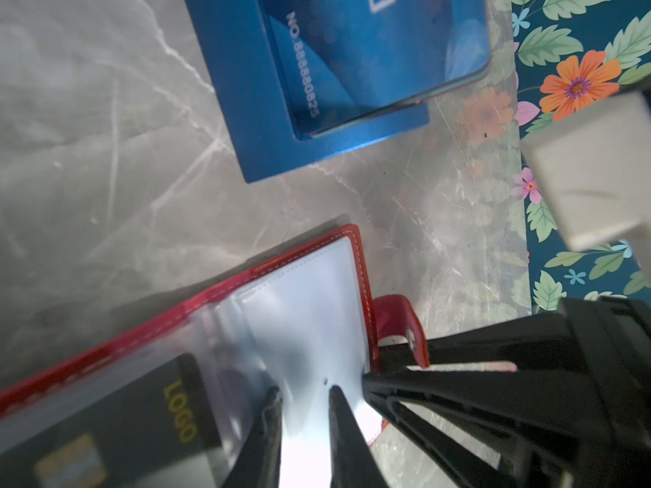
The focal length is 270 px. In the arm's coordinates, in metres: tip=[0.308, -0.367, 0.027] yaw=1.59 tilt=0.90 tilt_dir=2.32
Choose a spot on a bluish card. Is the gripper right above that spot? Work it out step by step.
Bluish card: at (367, 56)
Where the gripper would land: (293, 389)
Error right in the image ≈ -0.008 m (measured parallel to the ground, though from here the point appears right of the landing spot)
Error up in the image ≈ 0.097 m
Image right, in the arm's axes = (cos(yaw), sin(yaw)) = (cos(1.59), sin(1.59)) = (-0.019, 1.000)
Image up, in the arm's axes = (-sin(yaw), cos(yaw)) = (-1.000, -0.019)
Move = error right × image right + error up × image up = -0.008 × (-0.019, 1.000) + 0.097 × (-1.000, -0.019) = (-0.097, -0.010) m
Goal = tip + move = (0.308, -0.367) + (-0.097, -0.010) = (0.211, -0.377) m
Length of the move = √((-0.097)² + (-0.010)²) = 0.098 m
Lined up (within 0.02 m)? 0.098 ≥ 0.02, so no
